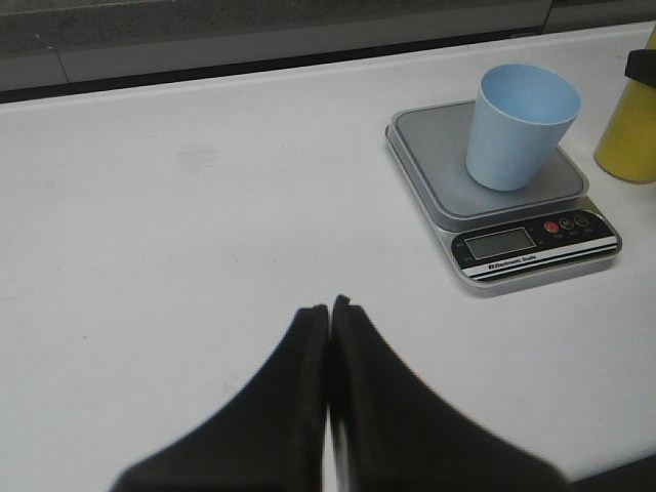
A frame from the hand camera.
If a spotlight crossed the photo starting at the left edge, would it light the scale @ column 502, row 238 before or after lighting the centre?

after

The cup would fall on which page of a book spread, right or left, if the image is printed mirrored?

left

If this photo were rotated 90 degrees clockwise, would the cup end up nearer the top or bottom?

bottom

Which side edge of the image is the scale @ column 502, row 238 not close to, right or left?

left

